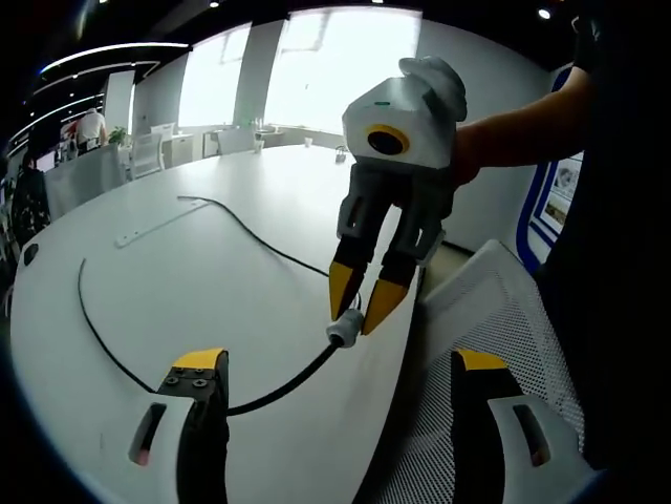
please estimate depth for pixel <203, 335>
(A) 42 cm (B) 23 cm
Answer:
B
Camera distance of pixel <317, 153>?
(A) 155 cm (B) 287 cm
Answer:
A
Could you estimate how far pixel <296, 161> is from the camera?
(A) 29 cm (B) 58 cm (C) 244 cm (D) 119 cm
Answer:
D
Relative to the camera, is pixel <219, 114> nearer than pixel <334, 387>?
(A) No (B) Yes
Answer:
A
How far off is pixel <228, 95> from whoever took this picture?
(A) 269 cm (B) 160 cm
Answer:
A
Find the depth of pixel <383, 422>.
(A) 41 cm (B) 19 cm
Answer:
B
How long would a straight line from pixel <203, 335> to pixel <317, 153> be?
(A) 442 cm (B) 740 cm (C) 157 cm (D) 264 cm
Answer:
C
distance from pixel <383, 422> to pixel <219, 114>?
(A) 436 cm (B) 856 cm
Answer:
A
